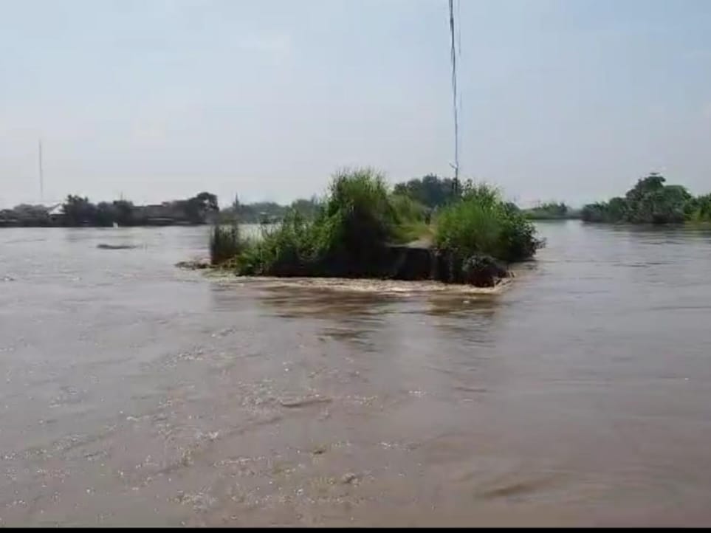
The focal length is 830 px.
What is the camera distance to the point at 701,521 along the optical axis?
15.2 feet

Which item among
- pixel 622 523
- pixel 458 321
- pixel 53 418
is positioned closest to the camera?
pixel 622 523

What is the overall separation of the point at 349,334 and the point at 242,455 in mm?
6163

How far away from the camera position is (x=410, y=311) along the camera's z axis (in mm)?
14790

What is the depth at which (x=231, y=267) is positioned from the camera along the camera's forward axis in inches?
993

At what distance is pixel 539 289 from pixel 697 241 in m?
25.7

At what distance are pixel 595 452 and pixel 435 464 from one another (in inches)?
46.7

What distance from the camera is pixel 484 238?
2290 centimetres

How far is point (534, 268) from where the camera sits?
25789mm

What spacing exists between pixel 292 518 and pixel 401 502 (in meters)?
0.67

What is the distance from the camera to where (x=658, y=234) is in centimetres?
5293

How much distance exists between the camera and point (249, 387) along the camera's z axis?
333 inches

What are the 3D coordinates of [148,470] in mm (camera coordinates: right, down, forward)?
(-1425, 1402, 5725)

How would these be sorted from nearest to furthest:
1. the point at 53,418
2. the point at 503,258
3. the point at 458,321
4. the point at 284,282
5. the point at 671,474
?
the point at 671,474
the point at 53,418
the point at 458,321
the point at 284,282
the point at 503,258

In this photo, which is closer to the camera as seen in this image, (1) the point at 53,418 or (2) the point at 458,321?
(1) the point at 53,418

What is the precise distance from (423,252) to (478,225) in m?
1.90

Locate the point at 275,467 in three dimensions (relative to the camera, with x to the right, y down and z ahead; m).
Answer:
(-0.56, 1.39, 5.77)

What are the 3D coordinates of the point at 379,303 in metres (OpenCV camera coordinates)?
(0.48, 0.72, 16.36)

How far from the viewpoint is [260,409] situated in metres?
7.51

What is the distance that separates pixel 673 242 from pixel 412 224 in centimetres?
2068

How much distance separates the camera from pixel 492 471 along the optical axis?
5572 millimetres

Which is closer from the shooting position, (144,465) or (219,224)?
(144,465)

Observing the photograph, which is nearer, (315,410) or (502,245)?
(315,410)
